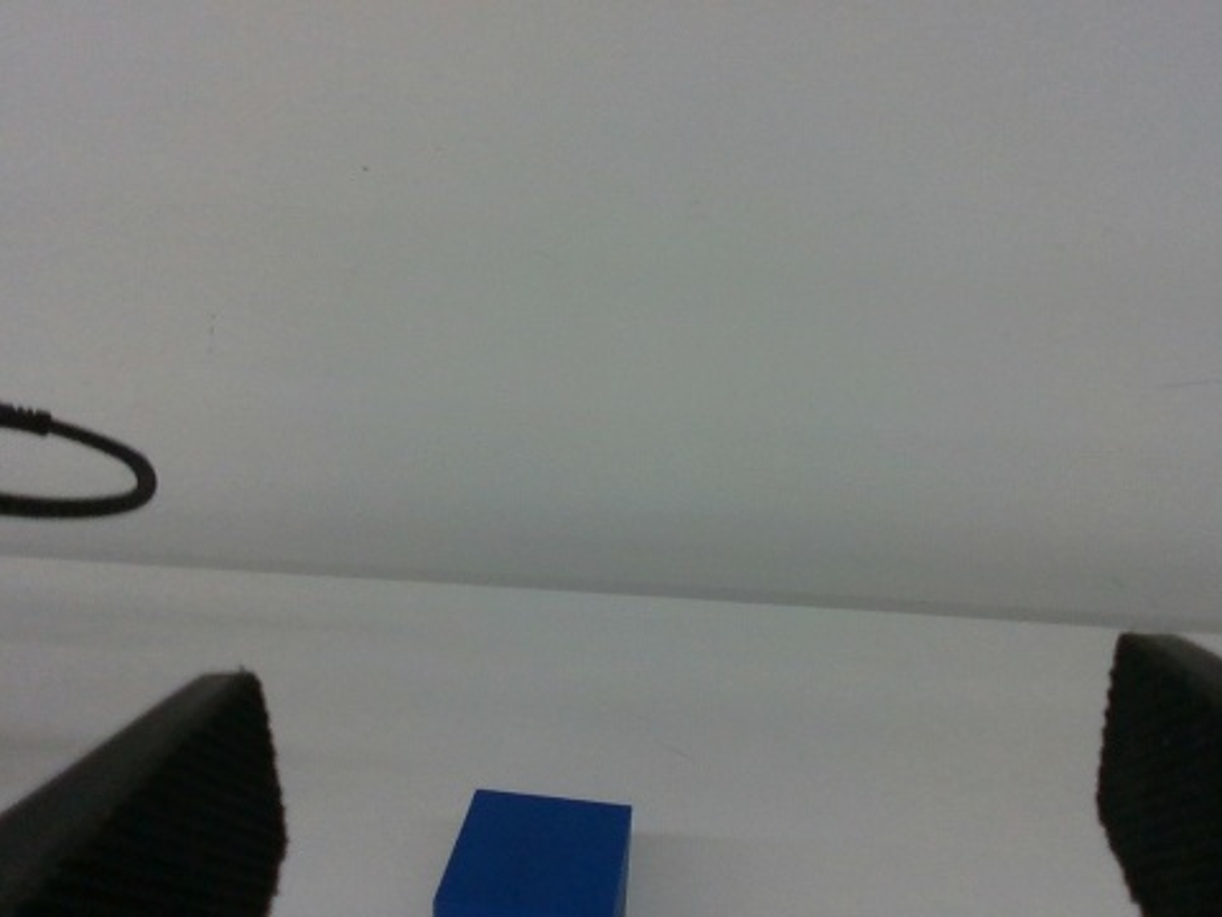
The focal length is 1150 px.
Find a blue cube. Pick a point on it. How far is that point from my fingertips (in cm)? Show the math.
Where the fingertips would meet: at (705, 775), depth ≈ 11.9 cm
Blue cube: at (535, 854), depth ≈ 36.9 cm
Ahead = object depth - fingertip depth = 36.9 - 11.9 = 25.0 cm
Right of the fingertips ≈ -3.9 cm
Down from the fingertips ≈ 9.3 cm
Straight-line distance = √(ahead² + right² + down²) = √(25.0² + (-3.9)² + 9.3²) = 27.0 cm
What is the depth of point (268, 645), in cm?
54.0
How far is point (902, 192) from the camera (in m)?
0.579
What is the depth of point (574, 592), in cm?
61.1
